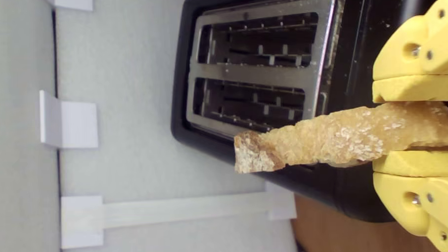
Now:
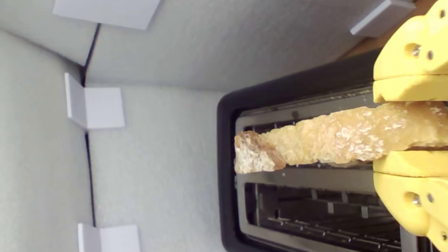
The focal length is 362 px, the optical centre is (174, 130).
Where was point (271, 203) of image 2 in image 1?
[216, 100]
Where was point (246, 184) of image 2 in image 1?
[197, 79]
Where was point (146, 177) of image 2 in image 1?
[109, 63]
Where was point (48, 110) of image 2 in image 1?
out of view
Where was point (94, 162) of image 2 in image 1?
[60, 41]
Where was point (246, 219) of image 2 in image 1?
[192, 109]
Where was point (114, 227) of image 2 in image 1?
[75, 102]
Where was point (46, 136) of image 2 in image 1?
[12, 4]
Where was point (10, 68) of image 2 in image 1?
out of view
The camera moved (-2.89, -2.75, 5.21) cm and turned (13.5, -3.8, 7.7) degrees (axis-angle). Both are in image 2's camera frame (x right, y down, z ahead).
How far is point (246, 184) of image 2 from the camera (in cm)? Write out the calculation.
In image 1: (197, 79)
Lens distortion: small
Corrected for the turn = (197, 79) rotated by (-13.5, 3.8, -7.7) degrees = (220, 160)
Parallax in x = 220 - 246 = -26 px
Pixels from centre = 220 - 174 = 46 px
Depth = (focal length × move right - pixels from centre × move ahead) / parallax = (362 × (-2.89) - 46 × 5.21) / (-26) = (-1046.18 - 239.66) / (-26) = -1285.84 / (-26) = 49.5 cm
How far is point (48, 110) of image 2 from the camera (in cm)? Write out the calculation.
In image 1: out of view, so can't triangulate
Estimated depth ≈ 52.2 cm
